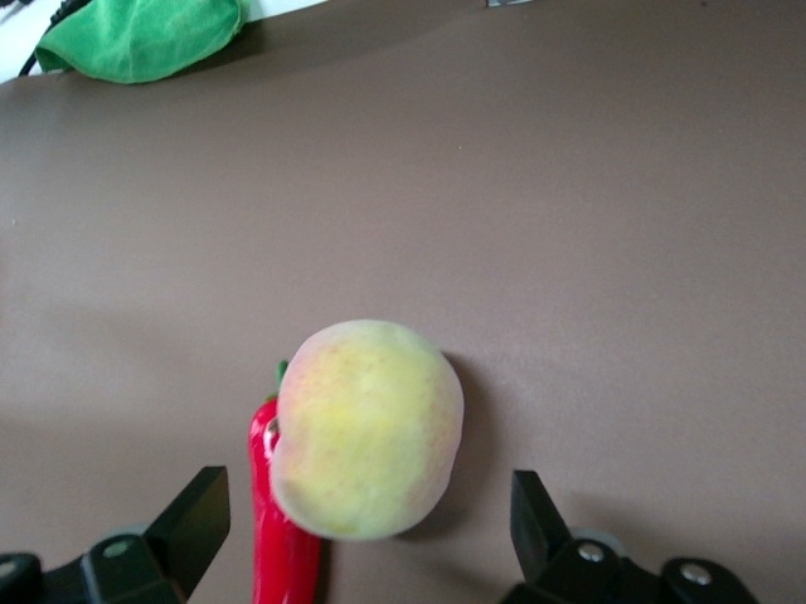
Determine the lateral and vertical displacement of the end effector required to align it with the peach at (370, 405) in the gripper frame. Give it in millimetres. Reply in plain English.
1 mm to the left and 28 mm up, then it's aligned.
